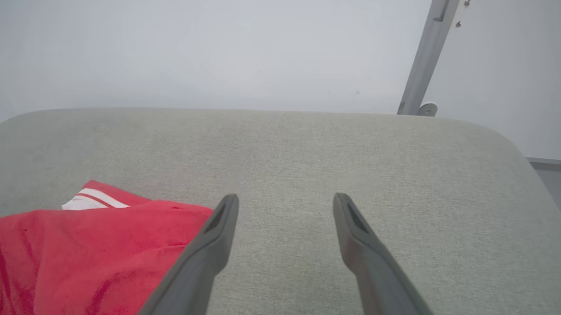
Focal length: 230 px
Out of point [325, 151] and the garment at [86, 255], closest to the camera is the garment at [86, 255].
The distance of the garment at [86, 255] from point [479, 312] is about 359 mm.
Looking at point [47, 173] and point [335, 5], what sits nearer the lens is point [47, 173].
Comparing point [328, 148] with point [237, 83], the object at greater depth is point [237, 83].
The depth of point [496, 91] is 606 mm.
